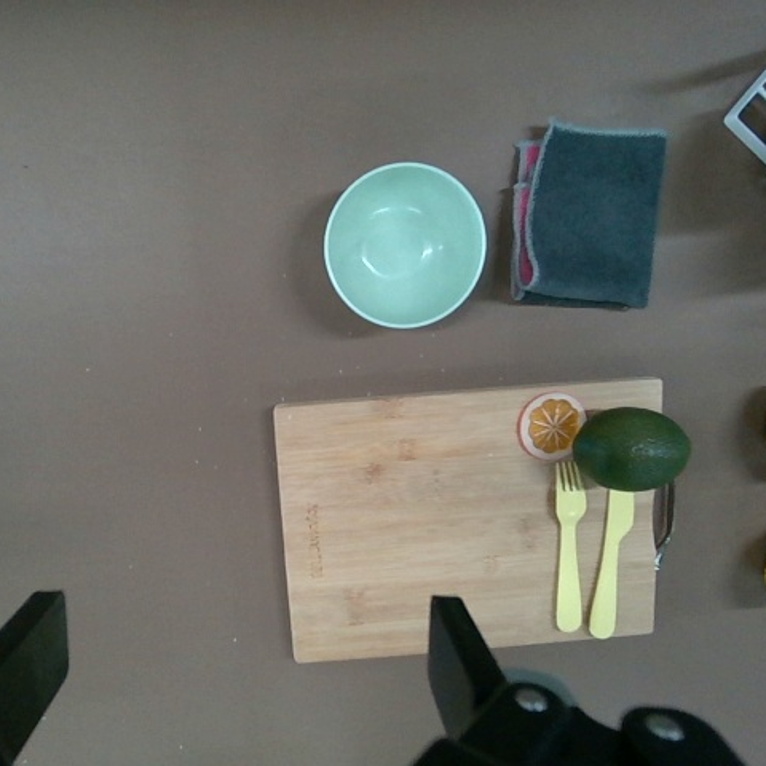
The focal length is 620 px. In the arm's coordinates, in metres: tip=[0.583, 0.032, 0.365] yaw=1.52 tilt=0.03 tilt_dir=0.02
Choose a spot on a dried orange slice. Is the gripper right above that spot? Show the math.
Dried orange slice: pixel (551, 422)
Where the gripper would land: (276, 392)
Gap right in the image ≈ 0.230 m
Gap up in the image ≈ -0.024 m
Image right, in the arm's axes = (cos(yaw), sin(yaw)) = (cos(1.52), sin(1.52)) = (0.051, 0.999)
Image up, in the arm's axes = (-sin(yaw), cos(yaw)) = (-0.999, 0.051)
Move = gap right × image right + gap up × image up = 0.230 × (0.051, 0.999) + (-0.024) × (-0.999, 0.051) = (0.036, 0.229) m
Target = tip + move = (0.583, 0.032) + (0.036, 0.229) = (0.619, 0.261) m
Distance to move = √(0.036² + 0.229²) = 0.232 m
Lined up (within 0.02 m)? 0.232 ≥ 0.02, so no
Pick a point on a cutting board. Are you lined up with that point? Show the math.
Cutting board: pixel (415, 498)
Where the gripper would land: (276, 392)
Gap right in the image ≈ 0.119 m
Gap up in the image ≈ -0.092 m
Image right, in the arm's axes = (cos(yaw), sin(yaw)) = (cos(1.52), sin(1.52)) = (0.051, 0.999)
Image up, in the arm's axes = (-sin(yaw), cos(yaw)) = (-0.999, 0.051)
Move = gap right × image right + gap up × image up = 0.119 × (0.051, 0.999) + (-0.092) × (-0.999, 0.051) = (0.098, 0.114) m
Target = tip + move = (0.583, 0.032) + (0.098, 0.114) = (0.681, 0.146) m
Distance to move = √(0.098² + 0.114²) = 0.150 m
Lined up (within 0.02 m)? 0.150 ≥ 0.02, so no
